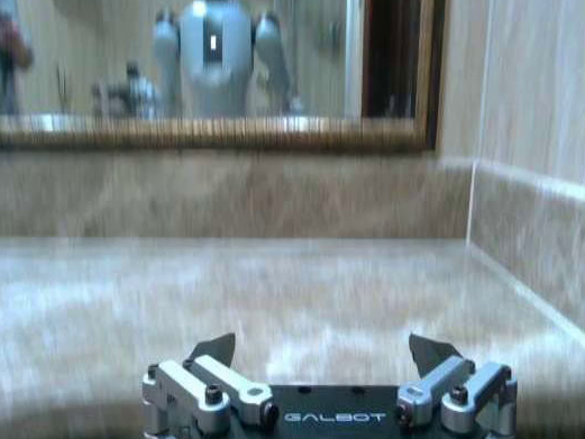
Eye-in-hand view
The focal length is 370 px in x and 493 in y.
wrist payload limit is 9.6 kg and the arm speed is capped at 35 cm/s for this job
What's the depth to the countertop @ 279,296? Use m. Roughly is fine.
0.52 metres.
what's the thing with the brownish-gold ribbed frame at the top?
that's a mirror on the wall.
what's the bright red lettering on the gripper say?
the lettering on the gripper is actually white or silver, not red, and it says galbot.
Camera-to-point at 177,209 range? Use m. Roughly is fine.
0.71 metres.
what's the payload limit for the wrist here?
9.6 kg
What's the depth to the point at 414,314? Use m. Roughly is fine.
0.47 metres.
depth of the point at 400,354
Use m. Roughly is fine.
0.40 metres.
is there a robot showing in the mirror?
yes, a pale robot's body and arms are reflected in it.
